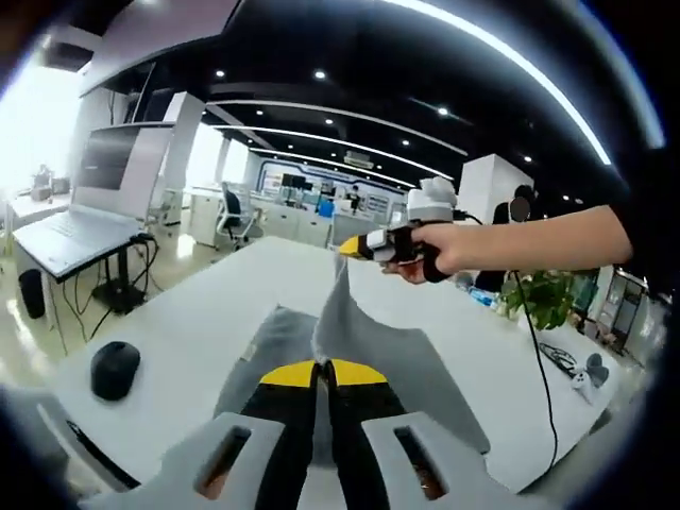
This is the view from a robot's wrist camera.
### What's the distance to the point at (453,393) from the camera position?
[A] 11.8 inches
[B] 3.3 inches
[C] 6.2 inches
A

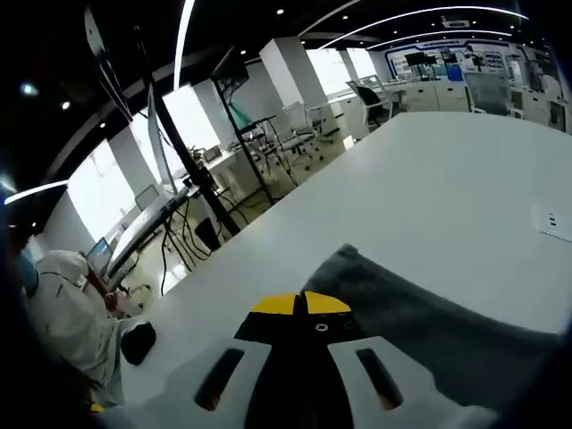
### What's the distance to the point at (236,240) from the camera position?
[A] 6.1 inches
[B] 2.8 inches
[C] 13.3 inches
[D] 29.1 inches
C

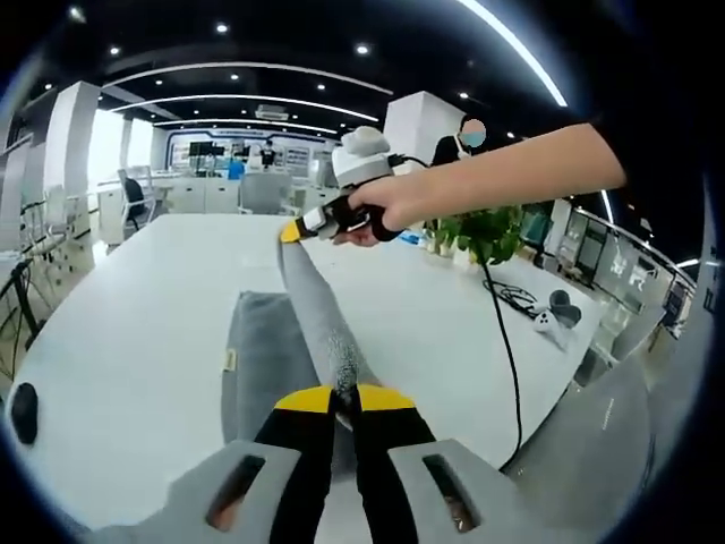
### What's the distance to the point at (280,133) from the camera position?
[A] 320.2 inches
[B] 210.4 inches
B

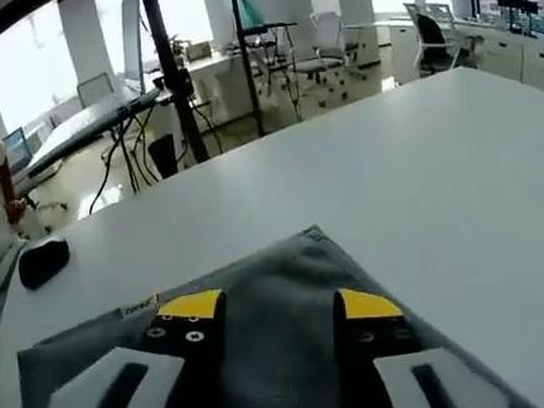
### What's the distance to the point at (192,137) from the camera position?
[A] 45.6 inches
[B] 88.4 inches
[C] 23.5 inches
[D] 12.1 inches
C

